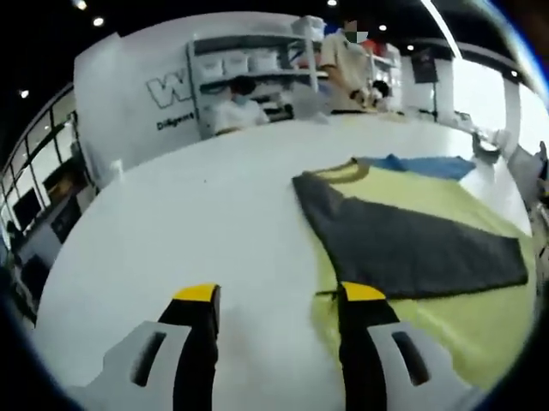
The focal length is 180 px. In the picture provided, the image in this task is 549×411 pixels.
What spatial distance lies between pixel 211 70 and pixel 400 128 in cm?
188.9

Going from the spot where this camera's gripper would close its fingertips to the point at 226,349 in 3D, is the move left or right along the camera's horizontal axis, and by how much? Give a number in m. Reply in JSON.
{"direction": "left", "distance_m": 0.034}

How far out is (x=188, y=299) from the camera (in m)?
0.083

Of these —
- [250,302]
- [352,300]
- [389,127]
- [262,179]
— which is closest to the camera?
[352,300]

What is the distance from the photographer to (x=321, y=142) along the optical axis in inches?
19.37

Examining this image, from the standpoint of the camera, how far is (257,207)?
0.246m

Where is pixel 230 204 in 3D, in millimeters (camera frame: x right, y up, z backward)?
(-72, 3, -264)

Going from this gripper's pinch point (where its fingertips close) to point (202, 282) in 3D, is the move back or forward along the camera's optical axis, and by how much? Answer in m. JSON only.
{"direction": "forward", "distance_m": 0.026}

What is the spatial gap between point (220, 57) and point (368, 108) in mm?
2084

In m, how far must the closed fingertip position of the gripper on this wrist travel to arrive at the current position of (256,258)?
0.051

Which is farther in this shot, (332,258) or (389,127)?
(389,127)

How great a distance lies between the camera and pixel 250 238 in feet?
0.645

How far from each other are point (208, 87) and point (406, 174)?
2499 millimetres

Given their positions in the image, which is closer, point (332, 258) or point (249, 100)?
point (332, 258)

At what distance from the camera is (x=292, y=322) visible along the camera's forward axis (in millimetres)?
113

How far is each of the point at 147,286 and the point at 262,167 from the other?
11.94 inches

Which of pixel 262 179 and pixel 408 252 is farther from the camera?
pixel 262 179

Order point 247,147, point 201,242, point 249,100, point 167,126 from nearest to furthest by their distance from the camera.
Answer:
1. point 201,242
2. point 247,147
3. point 249,100
4. point 167,126

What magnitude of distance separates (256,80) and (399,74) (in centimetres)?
383.9

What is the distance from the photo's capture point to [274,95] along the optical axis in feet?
7.472

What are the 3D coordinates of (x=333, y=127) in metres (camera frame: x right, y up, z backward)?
(0.232, 0.337, -0.705)

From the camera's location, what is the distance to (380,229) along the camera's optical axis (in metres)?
0.170

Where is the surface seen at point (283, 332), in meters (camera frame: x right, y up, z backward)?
(0.003, -0.090, -0.107)

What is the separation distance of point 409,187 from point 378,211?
10.0 centimetres

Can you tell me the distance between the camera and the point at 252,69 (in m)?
1.717

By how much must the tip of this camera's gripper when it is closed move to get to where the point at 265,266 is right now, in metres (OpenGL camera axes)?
(-0.010, -0.005, -0.037)

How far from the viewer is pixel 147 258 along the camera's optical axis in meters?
0.180
